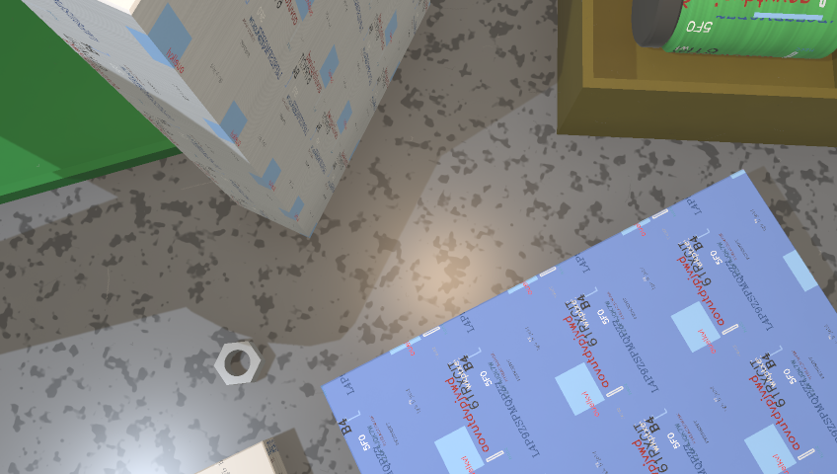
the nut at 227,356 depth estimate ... 41 cm
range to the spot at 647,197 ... 44 cm
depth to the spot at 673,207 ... 39 cm
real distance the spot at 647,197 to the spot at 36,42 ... 45 cm
